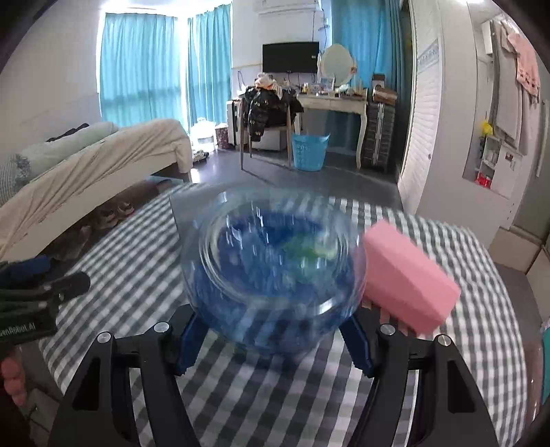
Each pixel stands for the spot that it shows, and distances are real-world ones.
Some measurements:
The distance of point column 211, row 375 from point column 283, row 87 is about 188 centimetres.
The distance separating point column 435, row 322 and point column 208, row 71 is roughly 376 centimetres.
The scene depth at point column 233, row 165 is 204 centimetres.
The camera sees point column 283, row 87 at a depth of 148 centimetres.
Of point column 266, row 222 and point column 211, row 375, the one in front from the camera's view is point column 266, row 222.
Measured from the camera, point column 236, row 107 is 223 centimetres away.
The distance from the camera to point column 435, row 322 is 11 centimetres.
